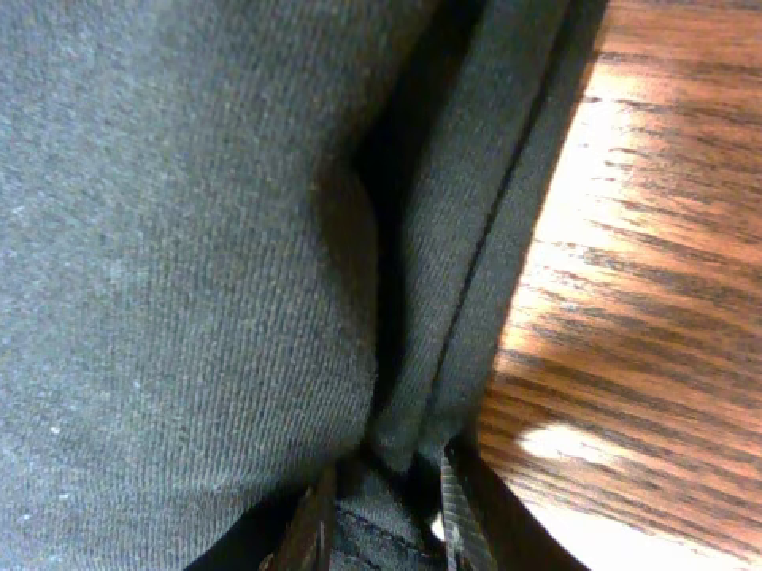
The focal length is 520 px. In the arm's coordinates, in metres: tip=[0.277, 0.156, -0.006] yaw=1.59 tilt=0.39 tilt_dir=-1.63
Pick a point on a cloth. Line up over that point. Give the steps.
Cloth: pixel (213, 187)
Going straight down, the gripper lands at: (386, 472)
Gap right in the picture ≈ -0.027 m
Gap up in the picture ≈ 0.052 m
Picture right, in the arm's axes = (cos(yaw), sin(yaw)) = (cos(1.59), sin(1.59)) = (-0.019, 1.000)
Picture up, in the arm's axes = (-sin(yaw), cos(yaw)) = (-1.000, -0.019)
Move = gap right * picture right + gap up * picture up = -0.027 * (-0.019, 1.000) + 0.052 * (-1.000, -0.019) = (-0.051, -0.028) m
Goal = tip + move = (0.277, 0.156) + (-0.051, -0.028) = (0.226, 0.128) m
Length of the move = sqrt((-0.051)^2 + (-0.028)^2) = 0.058 m
Lined up already (within 0.02 m)? 0.058 >= 0.02, so no
